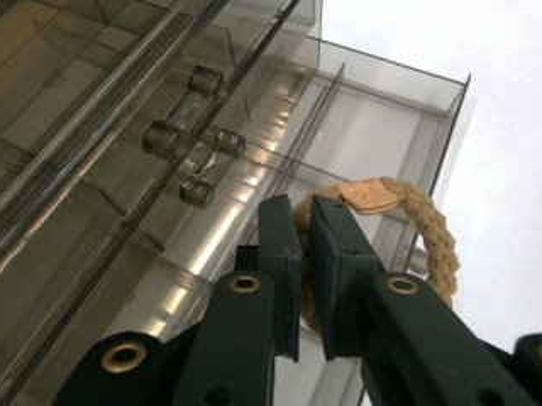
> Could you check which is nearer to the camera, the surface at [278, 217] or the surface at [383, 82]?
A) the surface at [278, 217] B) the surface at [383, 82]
A) the surface at [278, 217]
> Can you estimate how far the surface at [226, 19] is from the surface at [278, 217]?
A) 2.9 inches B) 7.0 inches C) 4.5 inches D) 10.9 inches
A) 2.9 inches
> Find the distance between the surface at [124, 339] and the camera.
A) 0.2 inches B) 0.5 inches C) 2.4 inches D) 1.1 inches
C) 2.4 inches
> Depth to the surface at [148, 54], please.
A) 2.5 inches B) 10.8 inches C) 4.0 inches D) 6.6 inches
C) 4.0 inches
